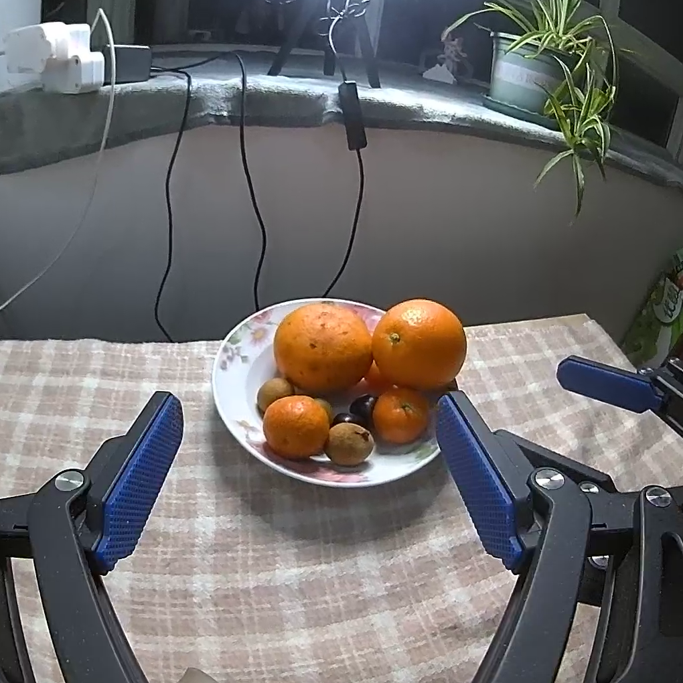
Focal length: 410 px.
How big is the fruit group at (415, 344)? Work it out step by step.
True size: about 6.4 cm
Endpoints: (371, 344), (466, 344)
Size in the image = 466 - 371 = 95 px
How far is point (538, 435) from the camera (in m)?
0.29
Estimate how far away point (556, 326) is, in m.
0.41
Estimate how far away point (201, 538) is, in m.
0.20
